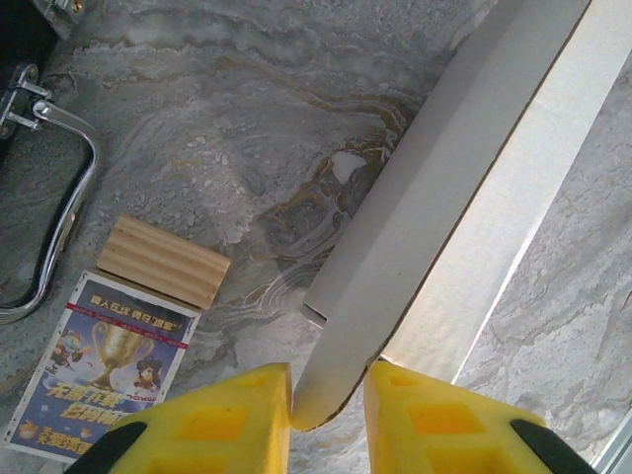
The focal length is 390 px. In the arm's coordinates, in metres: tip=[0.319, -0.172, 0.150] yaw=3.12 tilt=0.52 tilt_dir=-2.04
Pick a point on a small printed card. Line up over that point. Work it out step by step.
Small printed card: at (104, 370)
Spot straight below the gripper: (326, 383)
Gap right in the picture ≈ -0.082 m
Gap up in the picture ≈ -0.028 m, after correcting for the viewing angle (in raw pixels, the point is above the landing spot)
Picture right, in the arm's axes = (cos(yaw), sin(yaw)) = (cos(3.12), sin(3.12)) = (-1.000, 0.022)
Picture up, in the arm's axes = (-sin(yaw), cos(yaw)) = (-0.022, -1.000)
Move = gap right × picture right + gap up × picture up = -0.082 × (-1.000, 0.022) + (-0.028) × (-0.022, -1.000) = (0.083, 0.026) m
Goal = tip + move = (0.319, -0.172) + (0.083, 0.026) = (0.402, -0.146) m
Length of the move = √(0.083² + 0.026²) = 0.087 m
Already lined up (within 0.02 m)? 0.087 ≥ 0.02, so no
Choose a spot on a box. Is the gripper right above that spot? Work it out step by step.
Box: at (464, 188)
Spot straight below the gripper: (326, 383)
Gap right in the picture ≈ 0.039 m
Gap up in the picture ≈ 0.048 m
Picture right, in the arm's axes = (cos(yaw), sin(yaw)) = (cos(3.12), sin(3.12)) = (-1.000, 0.022)
Picture up, in the arm's axes = (-sin(yaw), cos(yaw)) = (-0.022, -1.000)
Move = gap right × picture right + gap up × picture up = 0.039 × (-1.000, 0.022) + 0.048 × (-0.022, -1.000) = (-0.040, -0.047) m
Goal = tip + move = (0.319, -0.172) + (-0.040, -0.047) = (0.279, -0.219) m
Length of the move = √((-0.040)² + (-0.047)²) = 0.062 m
Lined up (within 0.02 m)? 0.062 ≥ 0.02, so no
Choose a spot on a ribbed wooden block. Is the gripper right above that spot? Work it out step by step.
Ribbed wooden block: at (163, 260)
Spot straight below the gripper: (326, 383)
Gap right in the picture ≈ -0.056 m
Gap up in the picture ≈ 0.026 m
Picture right, in the arm's axes = (cos(yaw), sin(yaw)) = (cos(3.12), sin(3.12)) = (-1.000, 0.022)
Picture up, in the arm's axes = (-sin(yaw), cos(yaw)) = (-0.022, -1.000)
Move = gap right × picture right + gap up × picture up = -0.056 × (-1.000, 0.022) + 0.026 × (-0.022, -1.000) = (0.055, -0.027) m
Goal = tip + move = (0.319, -0.172) + (0.055, -0.027) = (0.374, -0.199) m
Length of the move = √(0.055² + (-0.027)²) = 0.061 m
Lined up (within 0.02 m)? 0.061 ≥ 0.02, so no
